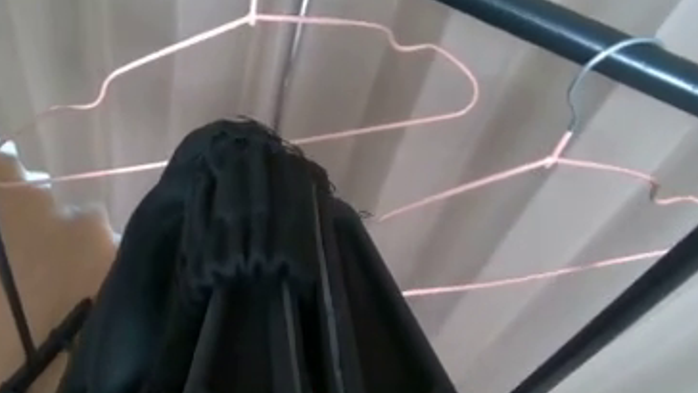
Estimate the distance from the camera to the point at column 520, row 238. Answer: 993 millimetres.
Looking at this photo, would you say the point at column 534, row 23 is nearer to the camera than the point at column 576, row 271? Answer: Yes.
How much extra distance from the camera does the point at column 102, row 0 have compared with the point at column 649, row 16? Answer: 299 millimetres.
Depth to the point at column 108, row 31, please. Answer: 1067 millimetres.
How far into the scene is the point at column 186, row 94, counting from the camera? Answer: 1088 millimetres.
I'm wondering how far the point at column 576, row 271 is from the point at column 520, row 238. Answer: 116 millimetres.
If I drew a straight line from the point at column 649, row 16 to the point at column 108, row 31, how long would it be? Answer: 815 millimetres.
